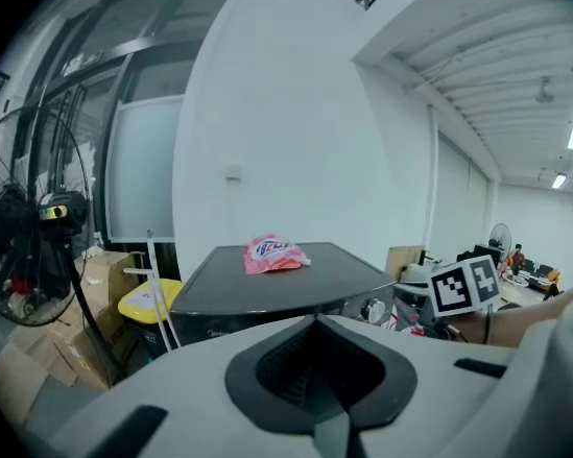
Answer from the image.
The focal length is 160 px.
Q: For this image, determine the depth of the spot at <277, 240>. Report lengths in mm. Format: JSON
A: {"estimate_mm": 609}
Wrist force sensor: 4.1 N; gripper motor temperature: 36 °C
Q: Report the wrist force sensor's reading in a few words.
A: 4.1 N
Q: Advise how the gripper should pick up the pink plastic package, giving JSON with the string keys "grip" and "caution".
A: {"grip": "Close gently around the middle of the package from its sides", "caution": "Avoid squeezing hard, as the soft plastic could tear or slip"}
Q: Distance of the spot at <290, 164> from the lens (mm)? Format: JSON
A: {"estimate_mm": 1000}
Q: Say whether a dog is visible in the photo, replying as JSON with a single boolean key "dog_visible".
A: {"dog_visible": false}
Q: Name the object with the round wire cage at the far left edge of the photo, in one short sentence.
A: It is a black fan on a stand.
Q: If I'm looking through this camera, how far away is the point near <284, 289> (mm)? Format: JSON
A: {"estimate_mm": 377}
